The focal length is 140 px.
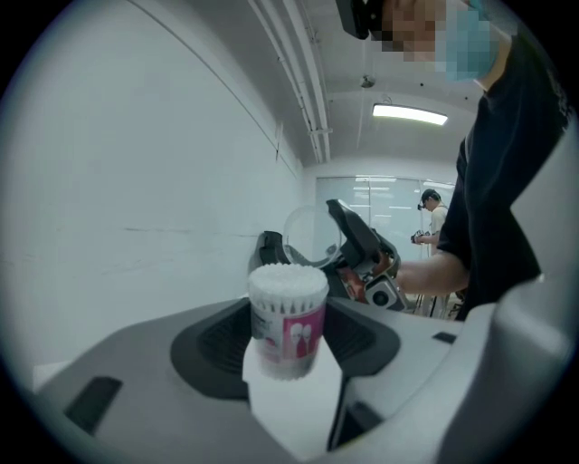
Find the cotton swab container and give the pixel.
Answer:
(287, 317)

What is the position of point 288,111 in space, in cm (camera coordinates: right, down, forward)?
(-1.3, -203.2, 184.9)

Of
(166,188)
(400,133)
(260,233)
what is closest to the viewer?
(166,188)

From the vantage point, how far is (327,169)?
8.660 ft

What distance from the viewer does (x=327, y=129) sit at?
67.75 inches

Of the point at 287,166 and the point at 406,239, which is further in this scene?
the point at 406,239

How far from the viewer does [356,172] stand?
2.46m

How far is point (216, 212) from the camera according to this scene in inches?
31.08

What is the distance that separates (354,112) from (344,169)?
121.3 centimetres

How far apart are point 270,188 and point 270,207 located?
223 millimetres

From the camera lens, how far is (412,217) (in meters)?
2.10

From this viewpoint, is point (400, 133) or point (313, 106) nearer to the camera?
point (313, 106)

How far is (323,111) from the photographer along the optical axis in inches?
56.38

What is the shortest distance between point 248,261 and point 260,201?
1.856ft

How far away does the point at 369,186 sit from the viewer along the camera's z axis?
7.848ft

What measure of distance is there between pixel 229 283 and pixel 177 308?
0.41 m

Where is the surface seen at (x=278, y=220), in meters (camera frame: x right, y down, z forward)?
(-0.134, -0.138, 1.688)

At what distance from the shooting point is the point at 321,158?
2543 millimetres
